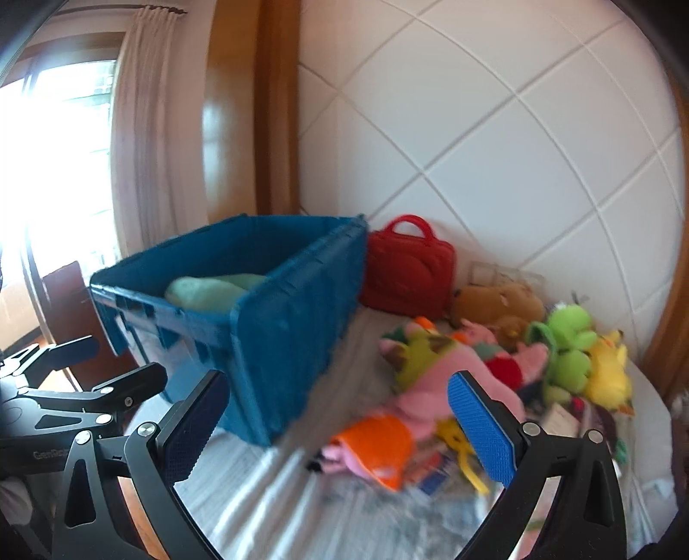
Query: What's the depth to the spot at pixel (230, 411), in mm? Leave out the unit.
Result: 350
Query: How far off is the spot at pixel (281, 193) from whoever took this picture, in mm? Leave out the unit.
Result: 868
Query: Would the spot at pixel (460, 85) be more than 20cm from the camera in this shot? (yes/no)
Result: Yes.
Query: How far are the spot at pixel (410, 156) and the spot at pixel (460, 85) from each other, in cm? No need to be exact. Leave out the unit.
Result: 30
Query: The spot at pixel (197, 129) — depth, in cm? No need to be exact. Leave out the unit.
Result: 106
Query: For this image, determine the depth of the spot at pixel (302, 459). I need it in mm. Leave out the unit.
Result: 380
